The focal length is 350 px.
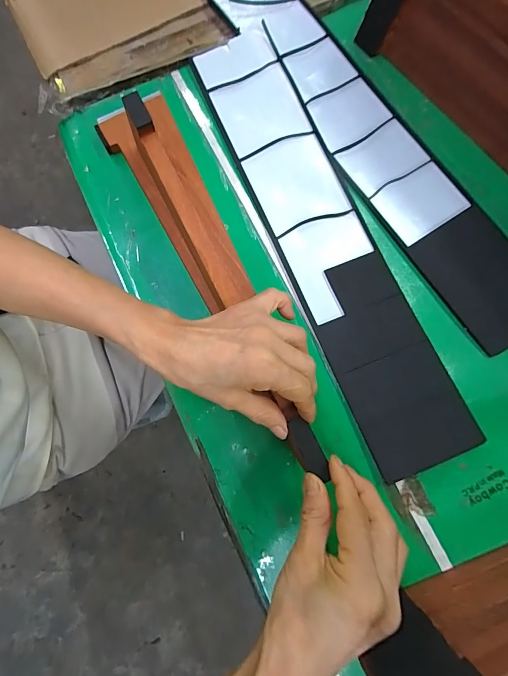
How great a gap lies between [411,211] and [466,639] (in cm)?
34.6

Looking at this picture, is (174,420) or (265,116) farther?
(174,420)

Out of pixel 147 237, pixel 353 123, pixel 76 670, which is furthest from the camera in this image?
pixel 76 670

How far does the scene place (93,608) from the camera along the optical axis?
930 millimetres

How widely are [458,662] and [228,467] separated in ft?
0.593

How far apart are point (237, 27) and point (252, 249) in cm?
27.8

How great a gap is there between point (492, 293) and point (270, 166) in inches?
10.13

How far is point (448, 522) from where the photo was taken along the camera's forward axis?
14.16 inches

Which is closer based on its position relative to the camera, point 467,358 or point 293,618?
point 293,618

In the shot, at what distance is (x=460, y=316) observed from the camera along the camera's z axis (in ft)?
1.236

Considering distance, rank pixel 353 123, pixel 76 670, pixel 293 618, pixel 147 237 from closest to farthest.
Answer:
1. pixel 293 618
2. pixel 147 237
3. pixel 353 123
4. pixel 76 670

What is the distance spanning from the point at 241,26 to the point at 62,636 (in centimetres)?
131.1

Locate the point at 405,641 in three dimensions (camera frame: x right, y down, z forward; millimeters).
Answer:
(95, 197, 288)

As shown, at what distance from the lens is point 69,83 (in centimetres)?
35.5

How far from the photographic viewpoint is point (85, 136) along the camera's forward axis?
339 mm

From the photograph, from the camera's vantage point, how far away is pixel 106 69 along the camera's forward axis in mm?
356

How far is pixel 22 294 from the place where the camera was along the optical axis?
0.233 metres

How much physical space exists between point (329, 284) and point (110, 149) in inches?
10.90

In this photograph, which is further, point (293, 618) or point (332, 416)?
point (332, 416)

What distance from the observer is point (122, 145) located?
0.335 meters

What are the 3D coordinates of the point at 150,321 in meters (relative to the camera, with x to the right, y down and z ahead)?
(-0.076, -0.014, 0.243)

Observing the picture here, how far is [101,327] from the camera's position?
236 millimetres

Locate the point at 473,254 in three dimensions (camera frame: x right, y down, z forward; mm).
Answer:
(217, -92, 383)
